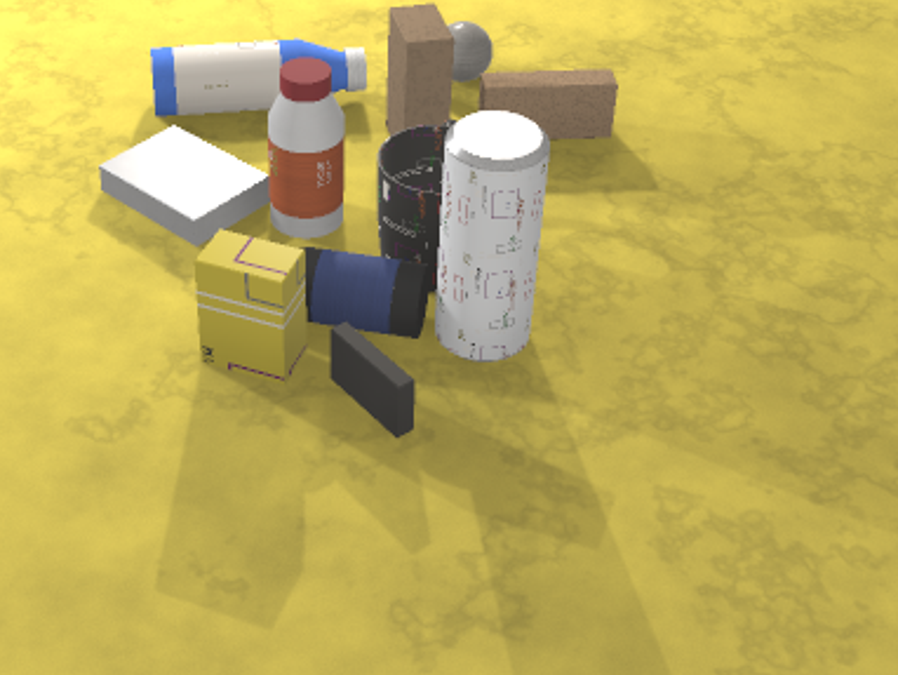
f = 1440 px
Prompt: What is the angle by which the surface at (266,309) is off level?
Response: Approx. 90 deg

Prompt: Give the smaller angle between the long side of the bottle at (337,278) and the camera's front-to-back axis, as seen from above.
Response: Approx. 83 deg

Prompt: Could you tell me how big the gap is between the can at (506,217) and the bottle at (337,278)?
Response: Approx. 0.3 inches

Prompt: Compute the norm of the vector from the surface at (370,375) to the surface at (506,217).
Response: Approx. 4.2 inches

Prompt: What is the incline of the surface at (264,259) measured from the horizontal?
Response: Approx. 0 deg

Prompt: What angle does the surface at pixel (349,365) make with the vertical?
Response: Approx. 1 deg

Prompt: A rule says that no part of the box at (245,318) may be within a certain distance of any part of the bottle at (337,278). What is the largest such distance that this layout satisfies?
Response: Approx. 0.4 inches

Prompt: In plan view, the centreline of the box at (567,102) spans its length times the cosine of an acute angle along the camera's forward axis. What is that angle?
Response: Approx. 80 deg

